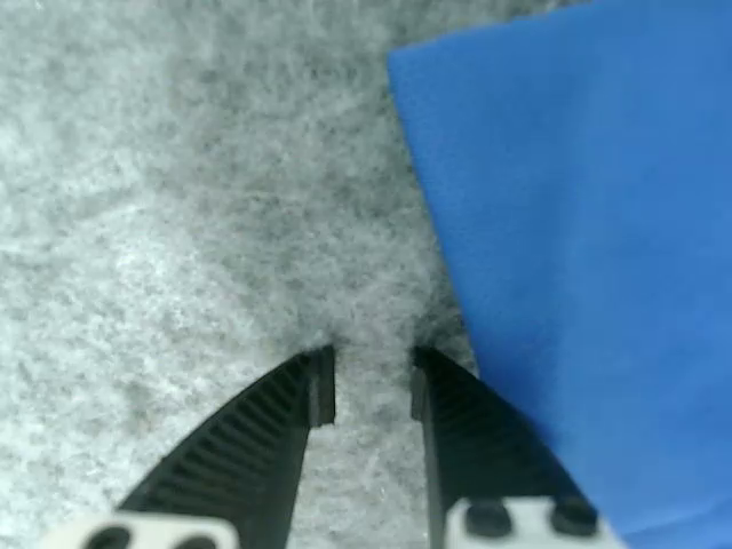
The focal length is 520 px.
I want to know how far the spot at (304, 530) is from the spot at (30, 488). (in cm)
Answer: Just about 8.3 cm.
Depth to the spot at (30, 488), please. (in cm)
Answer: The spot at (30, 488) sits about 15.5 cm away.
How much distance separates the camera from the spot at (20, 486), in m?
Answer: It's about 0.155 m away.
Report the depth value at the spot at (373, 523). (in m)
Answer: Depth: 0.161 m.
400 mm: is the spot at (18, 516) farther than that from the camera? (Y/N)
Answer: N
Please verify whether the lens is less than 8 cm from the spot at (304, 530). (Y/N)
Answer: N
